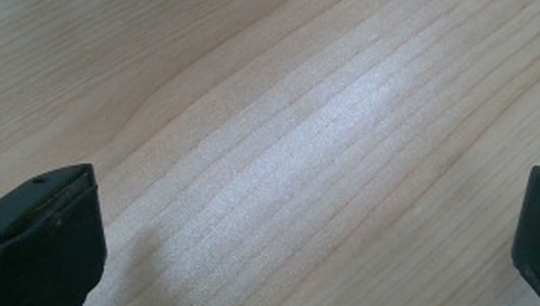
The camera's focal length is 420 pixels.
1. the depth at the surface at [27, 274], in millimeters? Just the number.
64
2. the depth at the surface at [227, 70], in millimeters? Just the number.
133
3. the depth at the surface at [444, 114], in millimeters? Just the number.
125
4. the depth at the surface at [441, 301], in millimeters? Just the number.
103
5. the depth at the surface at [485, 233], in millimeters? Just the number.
110
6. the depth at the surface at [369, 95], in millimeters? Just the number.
129
